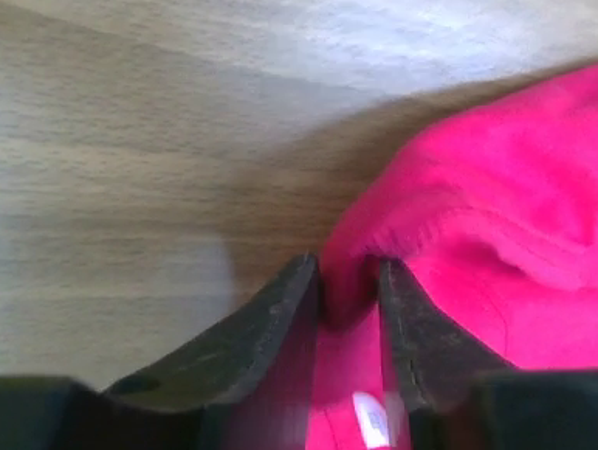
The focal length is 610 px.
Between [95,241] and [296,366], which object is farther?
[95,241]

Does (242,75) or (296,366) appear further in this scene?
(242,75)

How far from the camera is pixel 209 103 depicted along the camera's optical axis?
6.73 inches

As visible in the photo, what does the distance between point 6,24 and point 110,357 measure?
93 mm

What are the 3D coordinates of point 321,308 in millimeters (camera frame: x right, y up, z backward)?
(6, -20, -151)

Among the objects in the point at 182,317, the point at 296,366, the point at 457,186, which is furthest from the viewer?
the point at 182,317

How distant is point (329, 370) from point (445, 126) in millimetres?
78

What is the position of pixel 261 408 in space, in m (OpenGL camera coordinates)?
(-0.005, -0.023, -0.079)

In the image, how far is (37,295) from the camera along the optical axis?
0.565 feet

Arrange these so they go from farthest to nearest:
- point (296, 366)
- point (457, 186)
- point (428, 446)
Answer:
1. point (457, 186)
2. point (296, 366)
3. point (428, 446)

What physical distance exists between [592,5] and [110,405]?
0.711ft

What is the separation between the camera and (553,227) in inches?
7.46

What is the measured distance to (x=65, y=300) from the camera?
0.175 m

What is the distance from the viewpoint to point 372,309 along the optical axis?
151 millimetres

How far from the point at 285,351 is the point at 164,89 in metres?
0.095

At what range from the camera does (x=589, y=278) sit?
203 mm

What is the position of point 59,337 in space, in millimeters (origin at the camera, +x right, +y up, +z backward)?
(-66, -31, -177)

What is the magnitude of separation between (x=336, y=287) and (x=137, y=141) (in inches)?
2.66

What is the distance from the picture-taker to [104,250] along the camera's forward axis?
0.174 m

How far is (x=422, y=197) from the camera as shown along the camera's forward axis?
0.155m

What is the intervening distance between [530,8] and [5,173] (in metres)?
0.166

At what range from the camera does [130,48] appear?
0.528 ft
